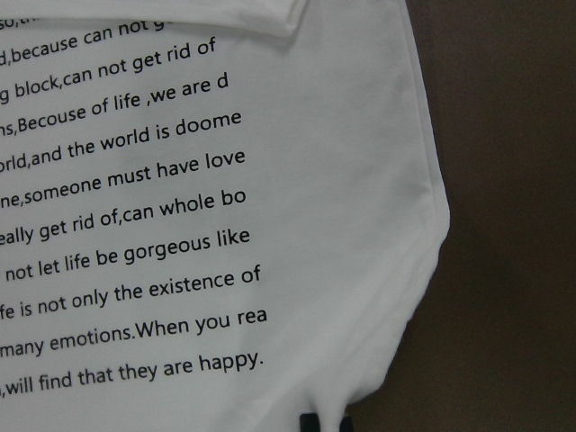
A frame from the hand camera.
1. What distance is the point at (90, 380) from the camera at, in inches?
about 9.3 inches
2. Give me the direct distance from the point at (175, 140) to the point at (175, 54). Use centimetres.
about 5.1 centimetres
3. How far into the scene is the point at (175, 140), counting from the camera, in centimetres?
about 23.7 centimetres
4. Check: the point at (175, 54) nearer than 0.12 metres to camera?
no
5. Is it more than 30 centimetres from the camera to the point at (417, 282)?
no
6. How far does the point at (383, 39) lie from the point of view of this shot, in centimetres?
about 22.3 centimetres
